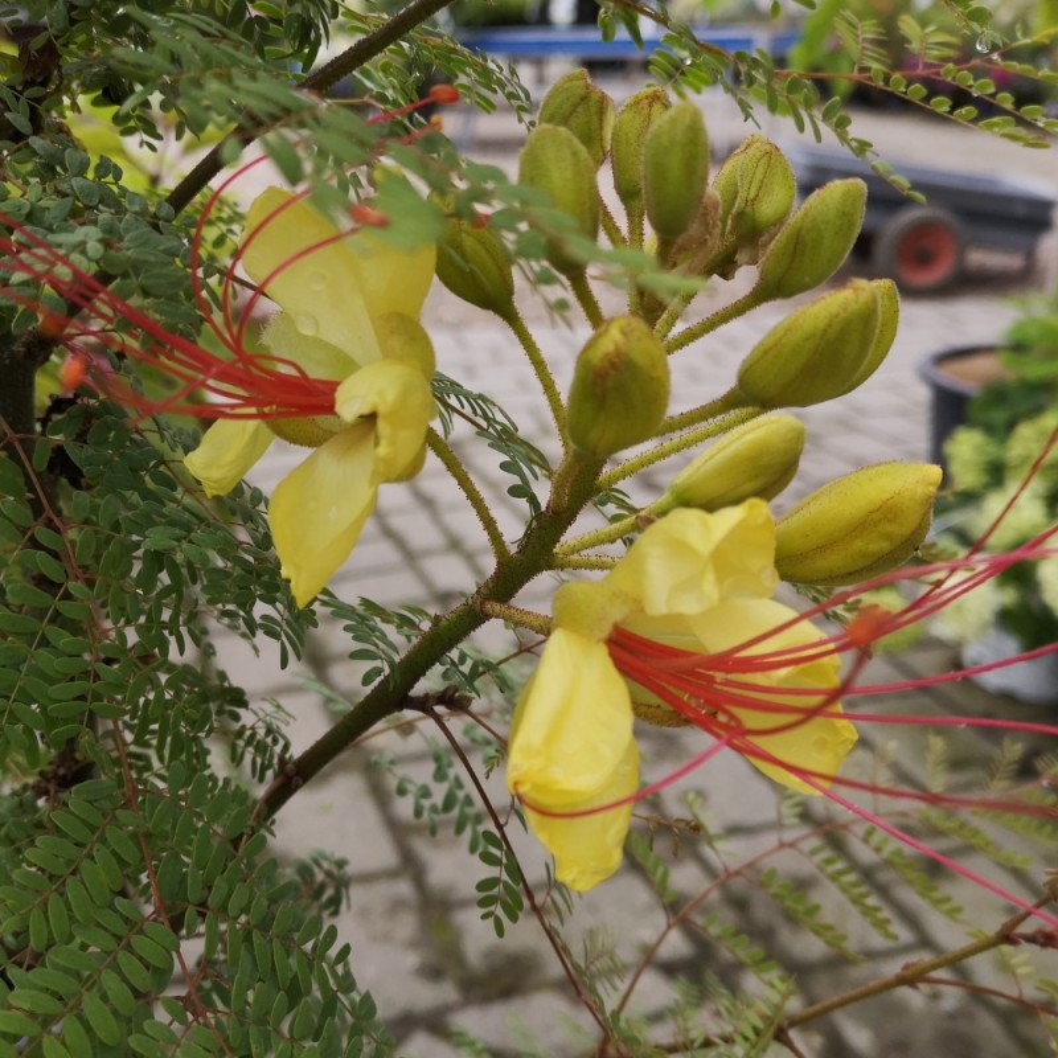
Input: i need the depth for the yellow petal at [808, 675]
I need it in meters.
Output: 0.238
Input: How far into the scene is the caesalpinia gilliesii flower at [340, 352], counting from the camera (meters)?
Output: 0.252
Input: how much further is the green stem at [446, 632] than the point at [585, 843] from the cam
I need it in meters.
Output: 0.043
Input: Estimate how far from the lens the point at [19, 705] is. I need it in meters.
Output: 0.267
